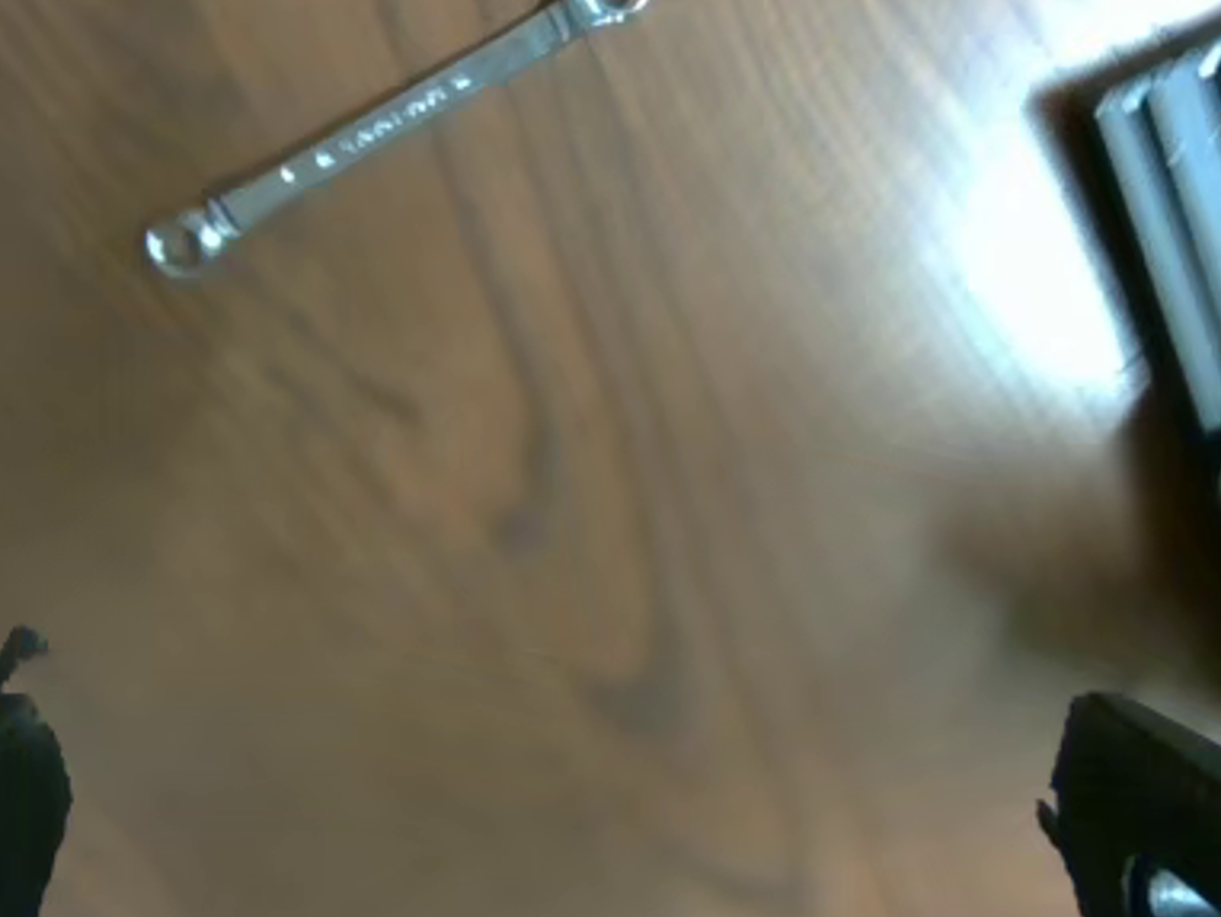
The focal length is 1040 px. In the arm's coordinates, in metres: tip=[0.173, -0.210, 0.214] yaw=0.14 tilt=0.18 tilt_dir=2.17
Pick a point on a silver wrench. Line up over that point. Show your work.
Silver wrench: pixel (599, 4)
Going straight down, the gripper lands at: (614, 317)
Gap right in the picture ≈ -0.006 m
Gap up in the picture ≈ 0.088 m
Picture right, in the arm's axes = (cos(yaw), sin(yaw)) = (cos(0.14), sin(0.14)) = (0.990, 0.140)
Picture up, in the arm's axes = (-sin(yaw), cos(yaw)) = (-0.140, 0.990)
Move = gap right · picture right + gap up · picture up = -0.006 · (0.990, 0.140) + 0.088 · (-0.140, 0.990) = (-0.018, 0.086) m
Target = tip + move = (0.173, -0.210) + (-0.018, 0.086) = (0.155, -0.124) m
Distance to move = √((-0.018)² + 0.086²) = 0.088 m
Lined up already (within 0.02 m)? 0.088 ≥ 0.02, so no
